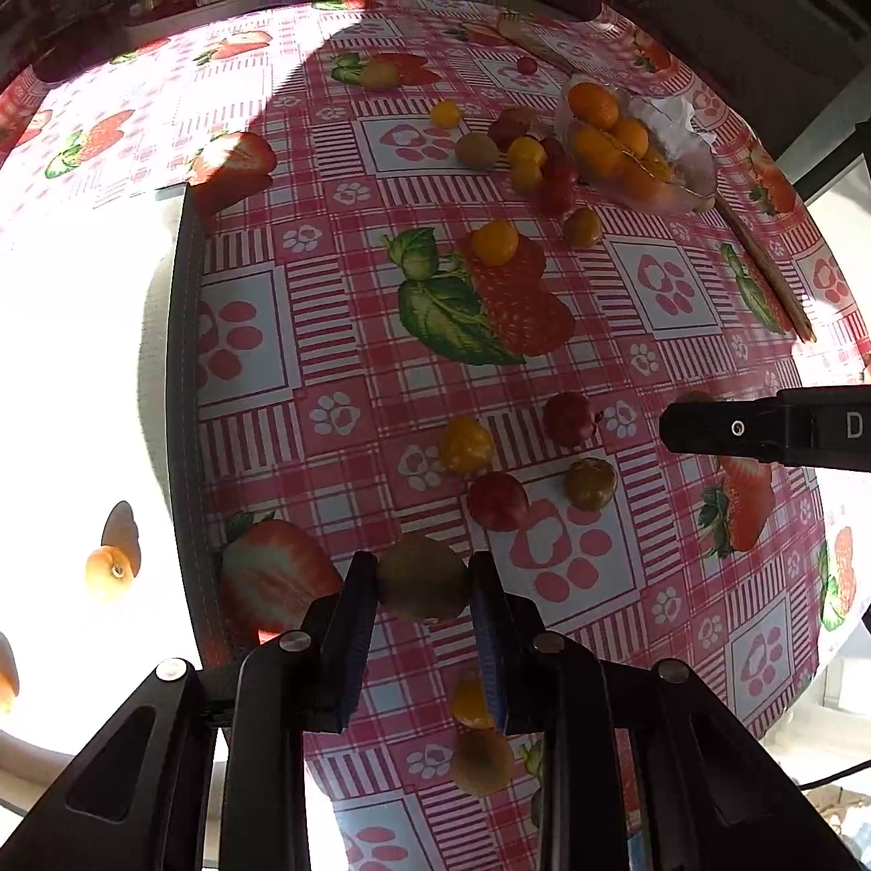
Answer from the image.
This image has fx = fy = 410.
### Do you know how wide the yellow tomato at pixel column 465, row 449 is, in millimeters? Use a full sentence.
The width across the yellow tomato at pixel column 465, row 449 works out to 19 millimetres.

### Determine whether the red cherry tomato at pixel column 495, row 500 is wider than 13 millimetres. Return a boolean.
true

